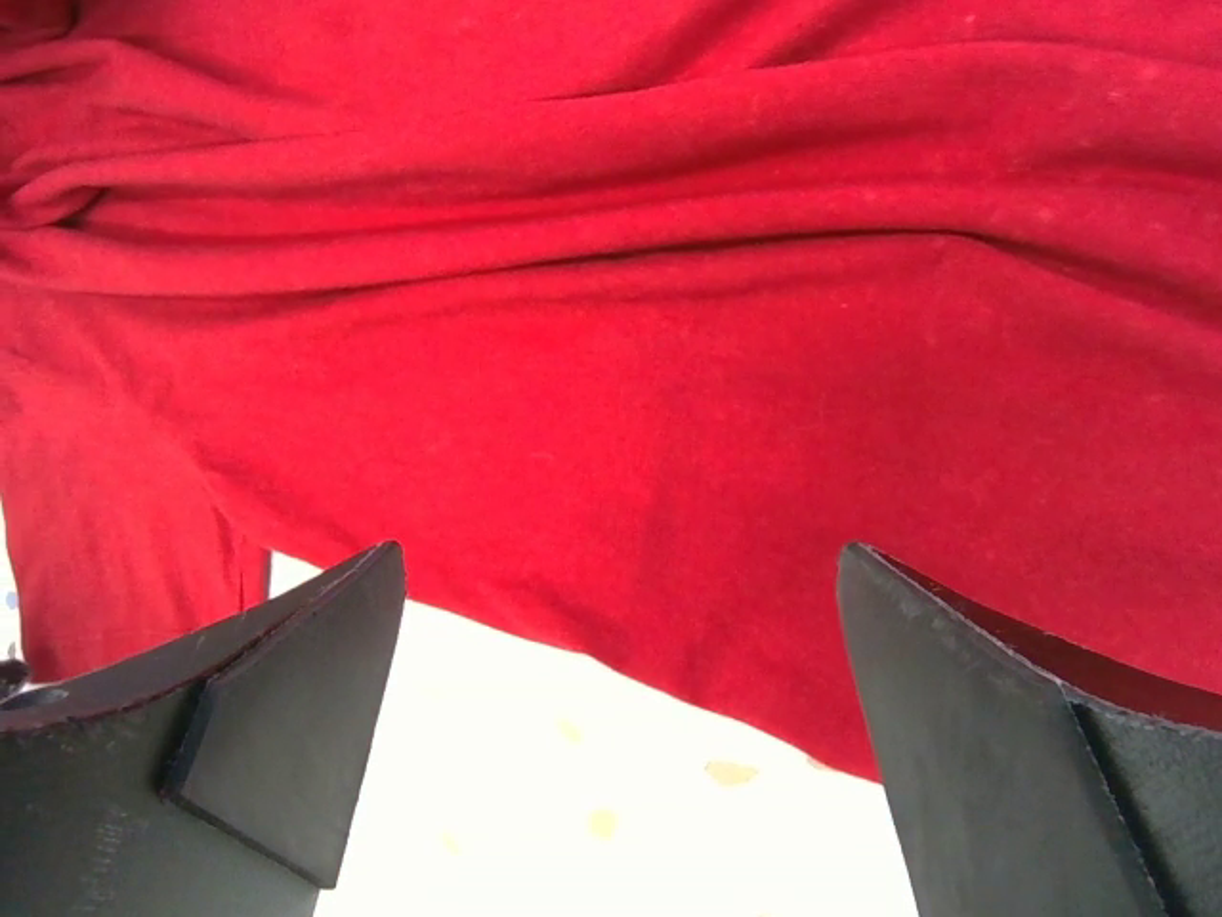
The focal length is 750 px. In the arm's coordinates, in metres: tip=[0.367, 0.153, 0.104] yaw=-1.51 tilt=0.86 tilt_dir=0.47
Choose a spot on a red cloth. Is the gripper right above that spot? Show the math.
Red cloth: pixel (625, 306)
Where the gripper would land: (745, 499)
Error right in the image ≈ -0.037 m
Error up in the image ≈ 0.059 m
Image right, in the arm's axes = (cos(yaw), sin(yaw)) = (cos(-1.51), sin(-1.51)) = (0.061, -0.998)
Image up, in the arm's axes = (-sin(yaw), cos(yaw)) = (0.998, 0.061)
Move = error right × image right + error up × image up = -0.037 × (0.061, -0.998) + 0.059 × (0.998, 0.061) = (0.057, 0.041) m
New position = tip + move = (0.367, 0.153) + (0.057, 0.041) = (0.424, 0.194) m
Length of the move = √(0.057² + 0.041²) = 0.070 m
Lined up (within 0.02 m)? 0.070 ≥ 0.02, so no
